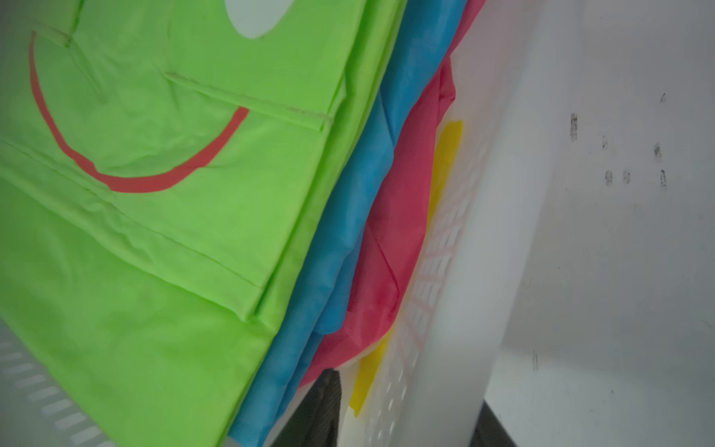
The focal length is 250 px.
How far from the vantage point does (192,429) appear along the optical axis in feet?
0.358

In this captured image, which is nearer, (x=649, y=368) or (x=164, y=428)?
(x=164, y=428)

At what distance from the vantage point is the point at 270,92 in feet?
0.364

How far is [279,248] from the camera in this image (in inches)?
3.96

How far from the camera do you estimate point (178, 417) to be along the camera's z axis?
11.4 cm

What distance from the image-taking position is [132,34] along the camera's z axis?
0.153 meters

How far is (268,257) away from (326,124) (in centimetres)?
5.4

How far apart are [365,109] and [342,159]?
0.020 metres

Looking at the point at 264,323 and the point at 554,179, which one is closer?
the point at 264,323

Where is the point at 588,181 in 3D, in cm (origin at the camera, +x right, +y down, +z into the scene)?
(15.7, -2.9, 17.3)

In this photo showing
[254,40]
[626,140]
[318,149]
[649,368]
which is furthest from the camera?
[626,140]

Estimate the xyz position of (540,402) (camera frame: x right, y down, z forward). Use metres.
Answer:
(0.107, 0.098, 0.151)

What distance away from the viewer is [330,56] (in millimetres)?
97

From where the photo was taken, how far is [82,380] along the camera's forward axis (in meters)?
0.139

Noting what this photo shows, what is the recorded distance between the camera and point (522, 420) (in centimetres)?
15.0

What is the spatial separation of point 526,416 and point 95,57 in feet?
1.131

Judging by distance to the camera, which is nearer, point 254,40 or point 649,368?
point 254,40

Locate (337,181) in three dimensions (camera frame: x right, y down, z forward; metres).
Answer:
(-0.010, -0.018, 0.104)

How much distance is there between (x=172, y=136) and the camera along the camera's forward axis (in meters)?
0.136

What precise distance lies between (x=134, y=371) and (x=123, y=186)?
3.68 inches

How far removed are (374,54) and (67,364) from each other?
8.84 inches

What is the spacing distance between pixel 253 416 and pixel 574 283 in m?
0.195

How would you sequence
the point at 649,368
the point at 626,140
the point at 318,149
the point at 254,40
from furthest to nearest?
the point at 626,140 → the point at 649,368 → the point at 254,40 → the point at 318,149
